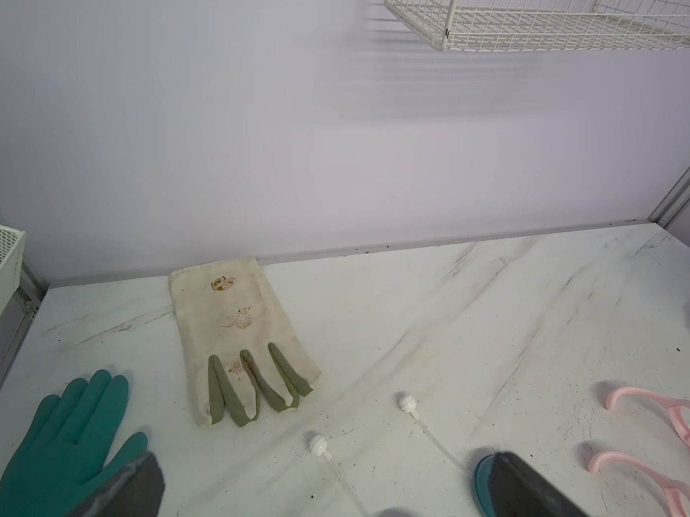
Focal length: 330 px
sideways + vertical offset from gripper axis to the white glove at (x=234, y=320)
left 13 cm; down 15 cm

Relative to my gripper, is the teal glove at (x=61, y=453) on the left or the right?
left

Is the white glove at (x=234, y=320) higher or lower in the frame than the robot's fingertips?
higher

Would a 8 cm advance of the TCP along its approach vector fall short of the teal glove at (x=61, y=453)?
yes

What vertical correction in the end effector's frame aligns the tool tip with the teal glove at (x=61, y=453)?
down 19 cm

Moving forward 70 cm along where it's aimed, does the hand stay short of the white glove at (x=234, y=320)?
no

